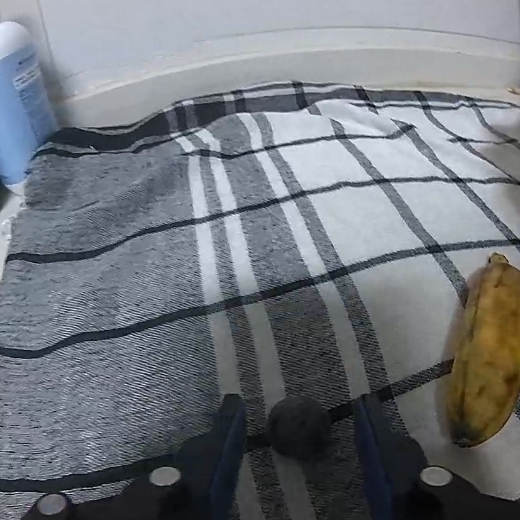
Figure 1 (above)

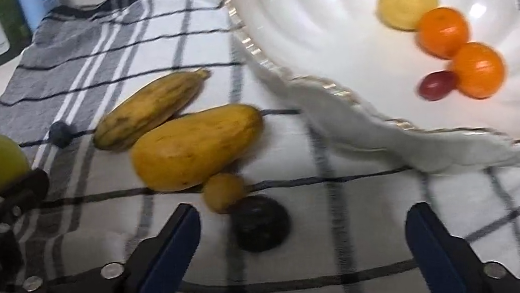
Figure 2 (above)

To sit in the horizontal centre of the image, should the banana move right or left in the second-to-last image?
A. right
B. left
B.
